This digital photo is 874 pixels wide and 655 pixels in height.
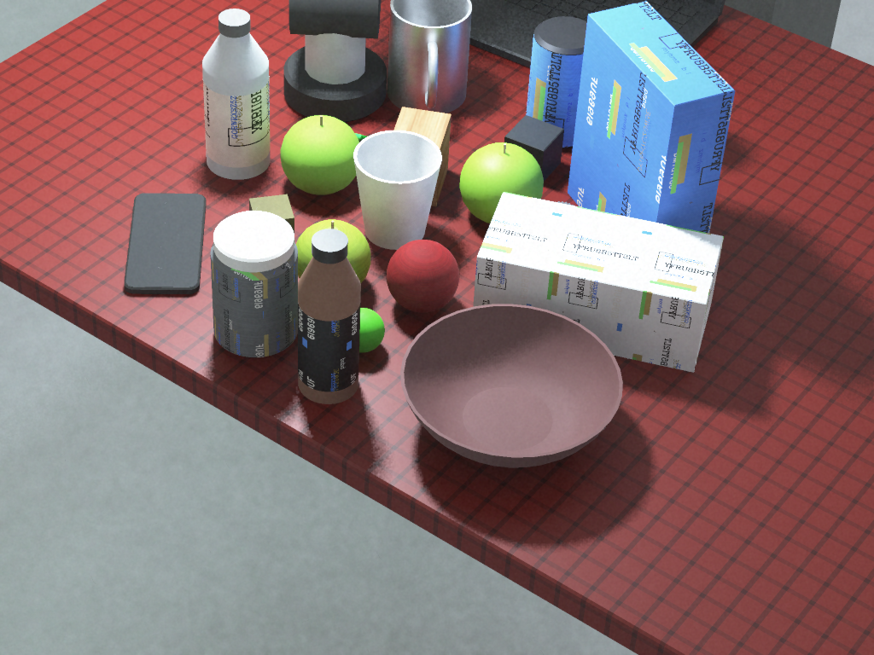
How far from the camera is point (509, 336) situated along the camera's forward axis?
170.9 cm

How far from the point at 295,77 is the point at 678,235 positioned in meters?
0.469

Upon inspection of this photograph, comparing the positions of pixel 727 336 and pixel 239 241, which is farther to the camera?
pixel 727 336

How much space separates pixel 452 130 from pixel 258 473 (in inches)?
39.02

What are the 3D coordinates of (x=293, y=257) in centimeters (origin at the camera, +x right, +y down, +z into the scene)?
(-12.5, -6.0, 166.8)

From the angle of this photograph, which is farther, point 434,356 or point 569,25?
point 569,25

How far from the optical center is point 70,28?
2.089 metres

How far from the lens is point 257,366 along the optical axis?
5.601 ft

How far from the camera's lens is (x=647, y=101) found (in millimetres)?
1713

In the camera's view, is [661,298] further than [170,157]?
No

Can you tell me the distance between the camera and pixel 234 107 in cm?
184.6

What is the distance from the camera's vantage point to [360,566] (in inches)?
106.76

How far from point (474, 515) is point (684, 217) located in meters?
0.372

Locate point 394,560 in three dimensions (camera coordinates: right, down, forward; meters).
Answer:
(-0.060, 0.330, 2.723)

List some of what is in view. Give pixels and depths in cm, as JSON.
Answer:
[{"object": "jar", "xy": [254, 284], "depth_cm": 164.9}, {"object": "mug", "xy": [428, 54], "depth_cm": 192.6}]

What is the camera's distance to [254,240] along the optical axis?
5.429 ft

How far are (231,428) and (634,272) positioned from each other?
1314 mm

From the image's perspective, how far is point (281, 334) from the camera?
170.1 cm
